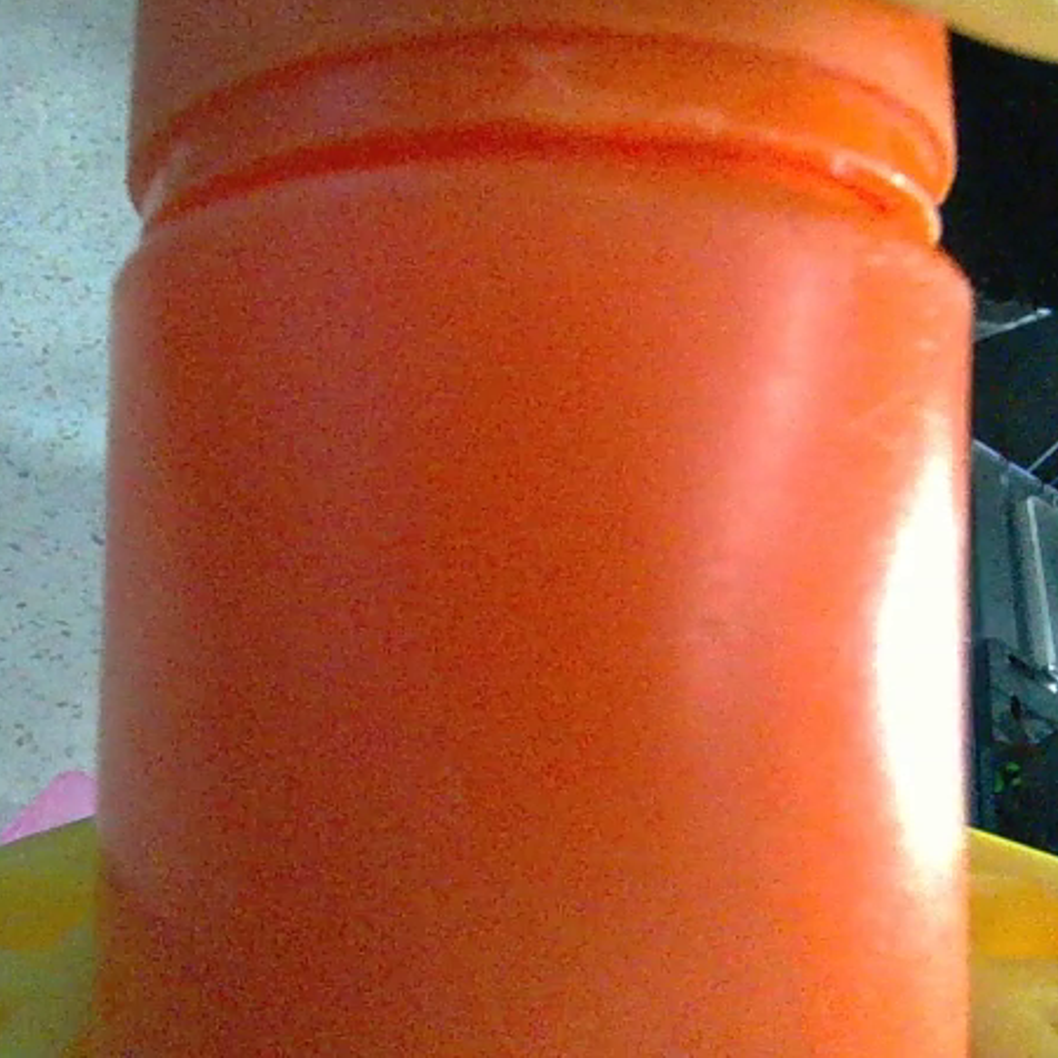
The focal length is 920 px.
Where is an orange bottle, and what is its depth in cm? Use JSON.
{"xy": [537, 588], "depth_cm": 4.5}
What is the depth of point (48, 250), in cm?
39.8
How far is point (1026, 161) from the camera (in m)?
0.097
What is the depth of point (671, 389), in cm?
4.5
